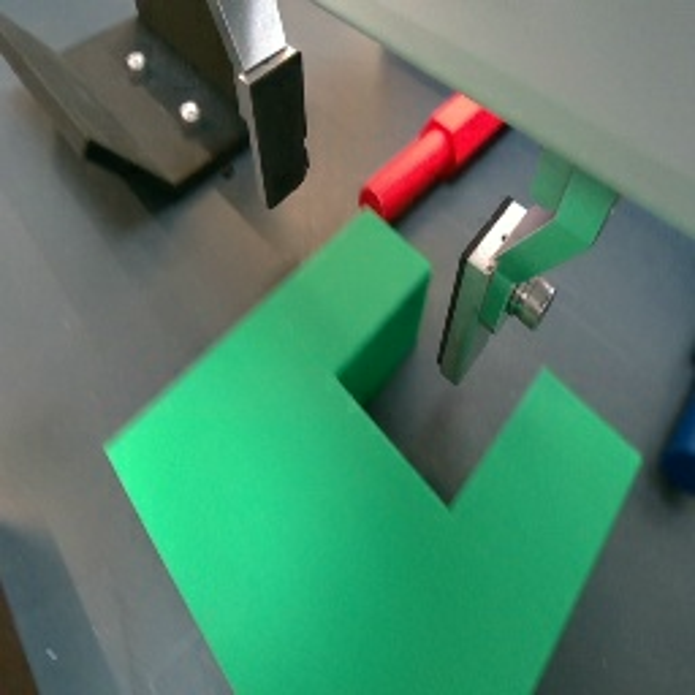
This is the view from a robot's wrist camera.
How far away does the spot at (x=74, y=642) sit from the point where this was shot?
11.6 centimeters
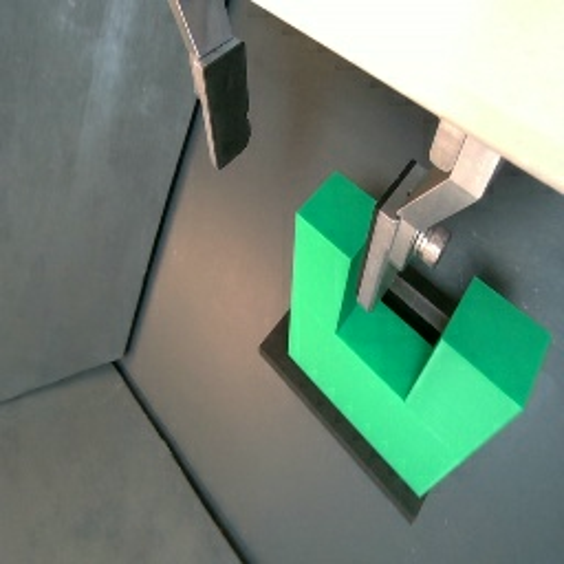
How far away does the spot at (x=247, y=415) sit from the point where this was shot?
29.2 centimeters
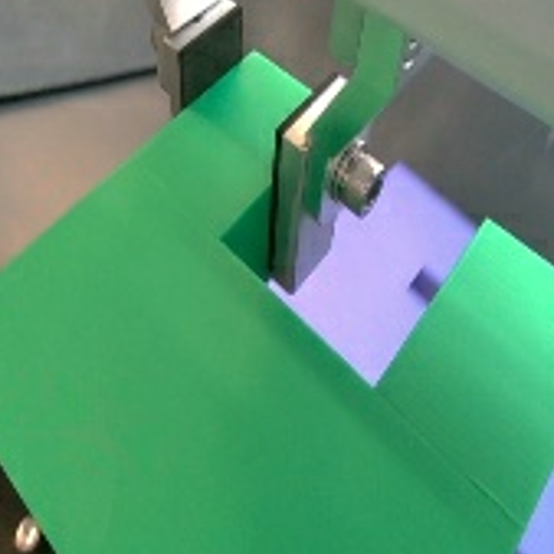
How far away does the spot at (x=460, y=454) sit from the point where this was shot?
9.2 centimeters
